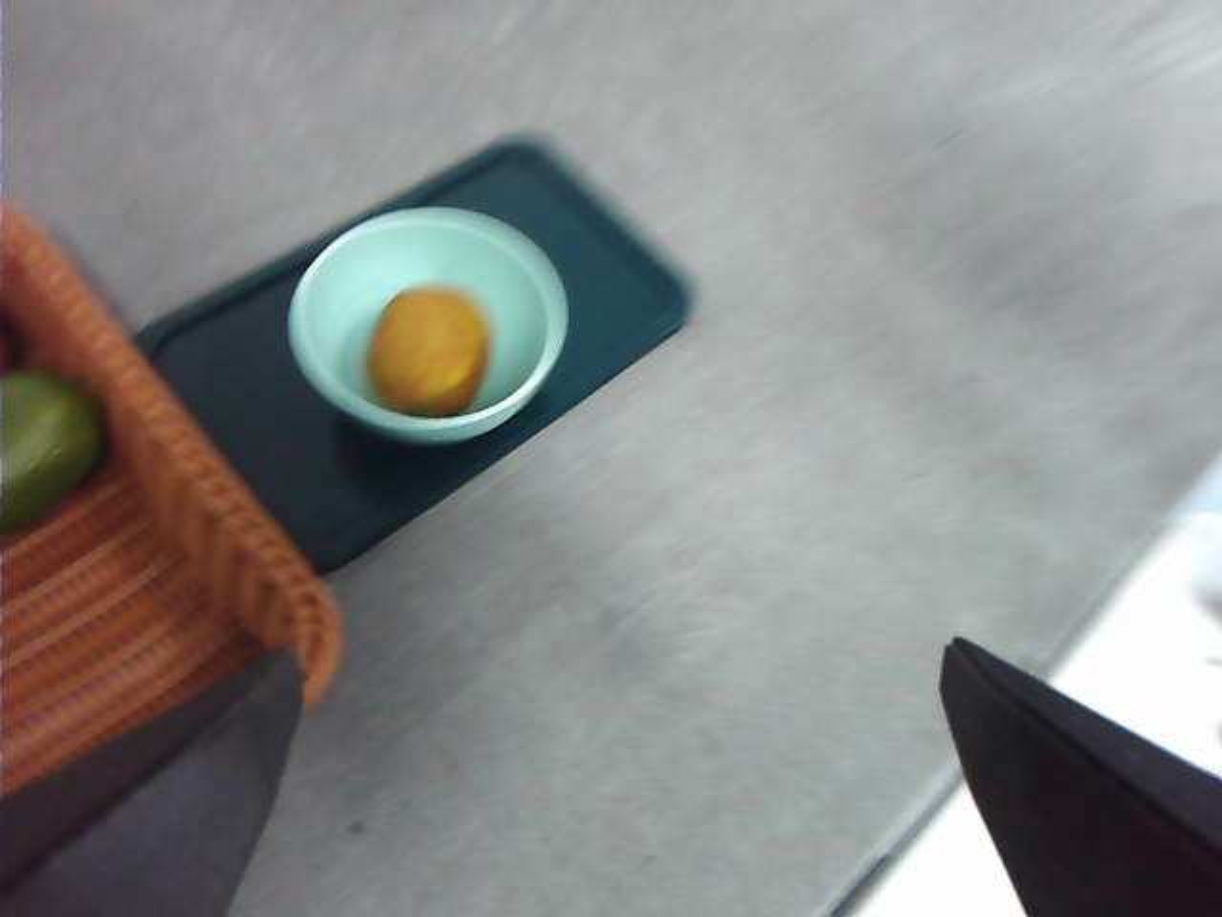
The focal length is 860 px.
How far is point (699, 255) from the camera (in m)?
0.52
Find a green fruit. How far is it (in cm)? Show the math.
Location: (48, 419)
Endpoints: (51, 375), (51, 507)
Size in pixels = 507 − 375 = 132 px
True size ≈ 5.6 cm
Depth = focal length × true size / size in pixels = 860 × 5.6 / 132 = 36.5 cm
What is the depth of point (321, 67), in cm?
54.8
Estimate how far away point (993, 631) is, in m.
0.44
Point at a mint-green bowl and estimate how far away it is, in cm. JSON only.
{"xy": [401, 249], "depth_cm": 44.7}
